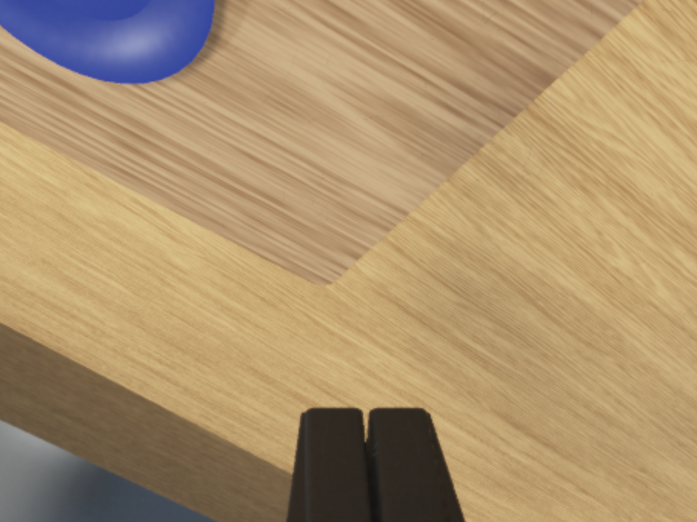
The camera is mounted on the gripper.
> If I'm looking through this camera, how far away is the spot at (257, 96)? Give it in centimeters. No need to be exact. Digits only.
40
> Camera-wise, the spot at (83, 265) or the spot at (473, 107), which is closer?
spot at (473, 107)
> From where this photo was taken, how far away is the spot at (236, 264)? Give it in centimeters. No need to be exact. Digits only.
57
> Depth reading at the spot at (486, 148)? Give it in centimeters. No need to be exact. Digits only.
39
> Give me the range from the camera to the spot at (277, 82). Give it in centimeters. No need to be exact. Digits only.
39
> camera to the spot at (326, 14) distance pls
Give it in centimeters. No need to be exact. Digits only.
34
